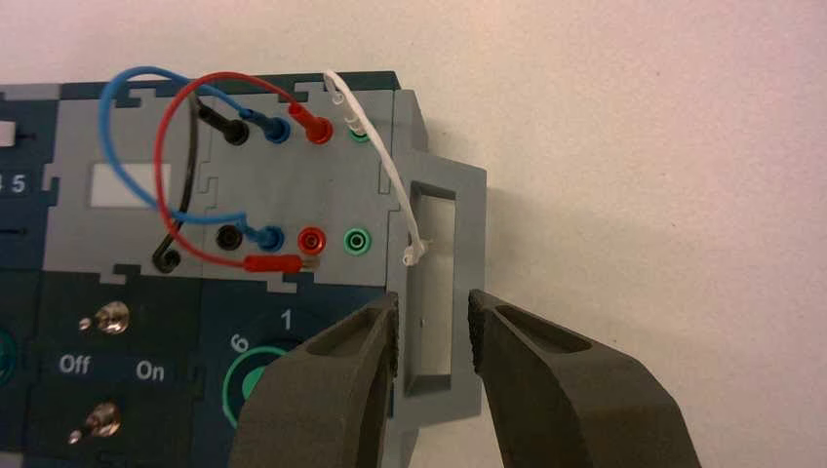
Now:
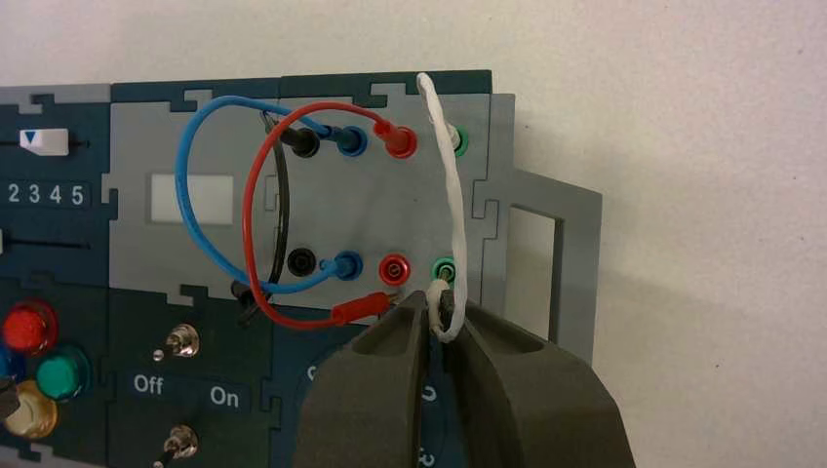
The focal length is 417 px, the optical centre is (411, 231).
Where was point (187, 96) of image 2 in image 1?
[132, 93]
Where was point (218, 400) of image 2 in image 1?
[144, 374]
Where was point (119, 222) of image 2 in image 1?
[58, 208]
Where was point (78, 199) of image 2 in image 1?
[19, 187]
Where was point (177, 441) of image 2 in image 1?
[99, 417]
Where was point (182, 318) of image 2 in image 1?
[114, 296]
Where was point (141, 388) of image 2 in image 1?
[67, 368]
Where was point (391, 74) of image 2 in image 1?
[312, 75]
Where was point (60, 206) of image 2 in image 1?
[3, 194]
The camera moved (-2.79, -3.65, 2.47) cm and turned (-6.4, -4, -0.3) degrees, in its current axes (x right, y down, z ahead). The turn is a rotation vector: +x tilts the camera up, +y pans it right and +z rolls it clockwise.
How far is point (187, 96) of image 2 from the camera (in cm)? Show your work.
In image 1: (132, 93)
Lens distortion: small
With the camera's turn undone = (132, 93) rotated by (6.4, 4, 0.3) degrees = (162, 45)
Disparity in y = 45 - 96 = -51 px
Pixels from centre = 45 - 231 = -186 px
Depth = (focal length · move down - pixels from centre · move ahead) / disparity = (417 · (-3.65) - (-186) · 2.47) / (-51) = (-1522.05 - (-459.42)) / (-51) = -1062.63 / (-51) = 20.8 cm
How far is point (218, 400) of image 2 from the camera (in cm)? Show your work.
In image 1: (144, 374)
Lens distortion: small
With the camera's turn undone = (144, 374) rotated by (6.4, 4, 0.3) degrees = (190, 318)
Disparity in y = 318 - 400 = -82 px
Pixels from centre = 318 - 231 = 87 px
Depth = (focal length · move down - pixels from centre · move ahead) / disparity = (417 · (-3.65) - 87 · 2.47) / (-82) = (-1522.05 - 214.89) / (-82) = -1736.94 / (-82) = 21.2 cm
